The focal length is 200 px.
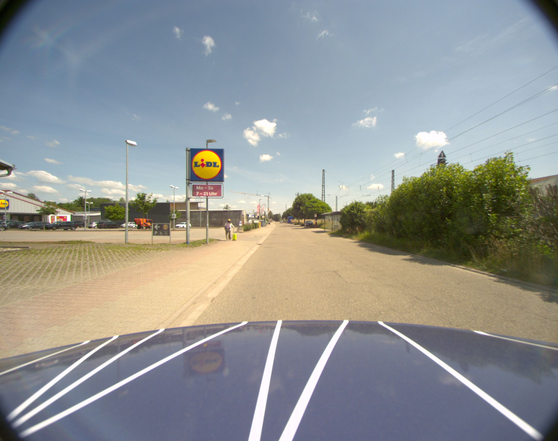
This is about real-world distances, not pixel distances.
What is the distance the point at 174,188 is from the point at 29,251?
70.2 feet

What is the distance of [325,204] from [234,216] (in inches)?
1121

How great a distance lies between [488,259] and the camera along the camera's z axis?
19.8ft

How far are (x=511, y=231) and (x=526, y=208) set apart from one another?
92 cm

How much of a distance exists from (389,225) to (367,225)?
410cm

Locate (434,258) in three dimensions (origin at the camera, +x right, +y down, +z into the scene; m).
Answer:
(5.78, 1.33, 7.35)

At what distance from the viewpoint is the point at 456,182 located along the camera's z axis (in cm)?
782

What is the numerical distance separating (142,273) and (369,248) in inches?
413

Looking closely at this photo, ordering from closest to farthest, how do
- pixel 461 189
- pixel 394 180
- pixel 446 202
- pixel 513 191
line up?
pixel 513 191 → pixel 461 189 → pixel 446 202 → pixel 394 180

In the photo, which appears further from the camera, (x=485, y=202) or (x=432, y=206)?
(x=432, y=206)

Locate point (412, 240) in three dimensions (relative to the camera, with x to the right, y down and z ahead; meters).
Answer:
(6.29, 0.86, 9.29)

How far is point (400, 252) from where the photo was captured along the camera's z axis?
29.8 ft

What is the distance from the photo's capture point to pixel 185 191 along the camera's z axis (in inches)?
449

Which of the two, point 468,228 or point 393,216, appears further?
point 393,216

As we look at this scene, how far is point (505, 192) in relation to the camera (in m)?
5.92

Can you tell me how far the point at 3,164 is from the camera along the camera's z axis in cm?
898

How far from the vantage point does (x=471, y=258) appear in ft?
20.9

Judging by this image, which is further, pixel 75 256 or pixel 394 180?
pixel 394 180

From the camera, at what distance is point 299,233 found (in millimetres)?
23876

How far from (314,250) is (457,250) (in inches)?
232

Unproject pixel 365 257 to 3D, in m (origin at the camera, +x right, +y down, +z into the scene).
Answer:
(3.79, 1.53, 8.69)

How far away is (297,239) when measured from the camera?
57.6ft

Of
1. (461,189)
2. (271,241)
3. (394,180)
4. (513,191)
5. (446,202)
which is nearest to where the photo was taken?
(513,191)
